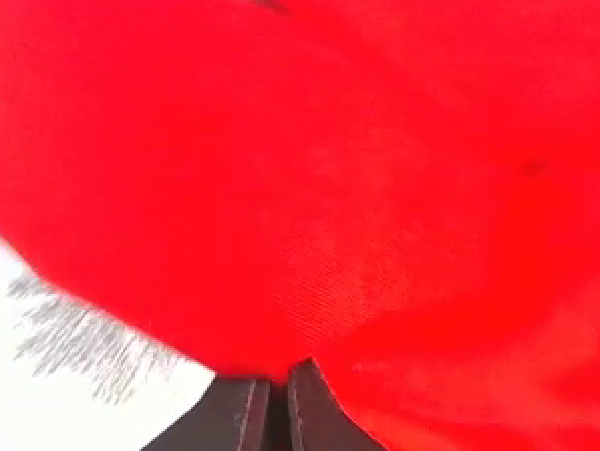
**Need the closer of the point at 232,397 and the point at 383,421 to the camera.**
The point at 232,397.

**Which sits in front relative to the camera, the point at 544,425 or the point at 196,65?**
The point at 196,65.

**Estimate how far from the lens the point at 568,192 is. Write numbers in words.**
Twenty-two centimetres.

